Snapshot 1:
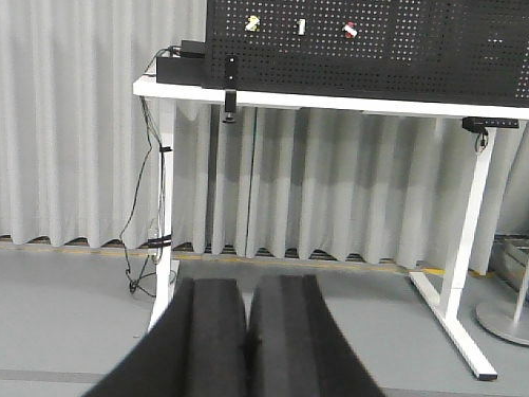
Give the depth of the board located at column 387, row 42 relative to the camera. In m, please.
Around 1.37 meters.

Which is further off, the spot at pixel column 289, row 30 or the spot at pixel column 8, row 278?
The spot at pixel column 8, row 278 is the farther one.

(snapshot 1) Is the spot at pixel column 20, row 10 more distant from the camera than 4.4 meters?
no

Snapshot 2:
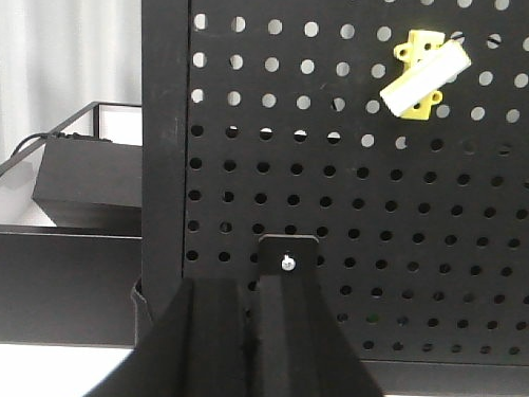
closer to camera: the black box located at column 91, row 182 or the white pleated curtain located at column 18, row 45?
The black box is closer to the camera.

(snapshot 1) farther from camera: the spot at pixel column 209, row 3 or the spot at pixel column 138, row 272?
The spot at pixel column 138, row 272, it's more distant.

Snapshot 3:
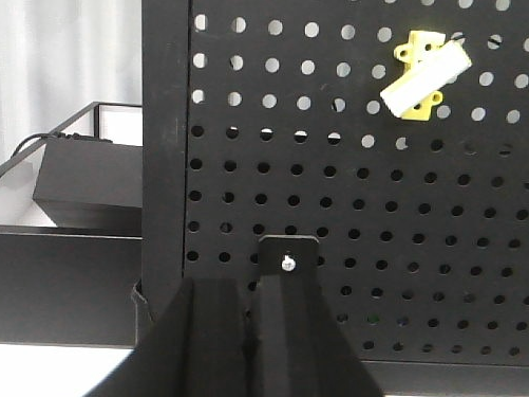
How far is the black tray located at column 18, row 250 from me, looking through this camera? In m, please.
Around 0.28 meters.

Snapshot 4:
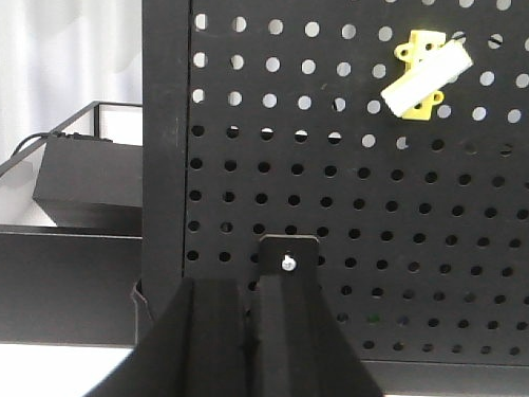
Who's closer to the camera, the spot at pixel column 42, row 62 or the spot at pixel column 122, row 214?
The closer one is the spot at pixel column 122, row 214.

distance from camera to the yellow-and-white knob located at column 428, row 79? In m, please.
I'd say 0.21 meters.

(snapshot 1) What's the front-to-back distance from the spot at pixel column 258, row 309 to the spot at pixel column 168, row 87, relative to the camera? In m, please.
The gap is 1.26 meters.

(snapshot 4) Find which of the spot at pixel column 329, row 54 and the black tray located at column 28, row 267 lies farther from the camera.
The black tray located at column 28, row 267.

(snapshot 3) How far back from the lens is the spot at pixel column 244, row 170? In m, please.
About 0.24 meters from the camera.

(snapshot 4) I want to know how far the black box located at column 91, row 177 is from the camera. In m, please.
Roughly 0.30 meters.

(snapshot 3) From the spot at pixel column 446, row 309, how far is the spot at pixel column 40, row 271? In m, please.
Just about 0.22 meters.

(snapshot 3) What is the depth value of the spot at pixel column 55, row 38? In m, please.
Roughly 0.90 meters from the viewpoint.

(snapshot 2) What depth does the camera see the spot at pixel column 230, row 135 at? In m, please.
0.24 meters, roughly.

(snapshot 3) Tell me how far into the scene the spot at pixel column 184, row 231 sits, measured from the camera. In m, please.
I'd estimate 0.25 meters.

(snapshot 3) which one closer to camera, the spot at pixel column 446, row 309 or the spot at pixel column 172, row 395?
The spot at pixel column 172, row 395 is closer.

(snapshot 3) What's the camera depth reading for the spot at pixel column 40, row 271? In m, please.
Approximately 0.29 meters.

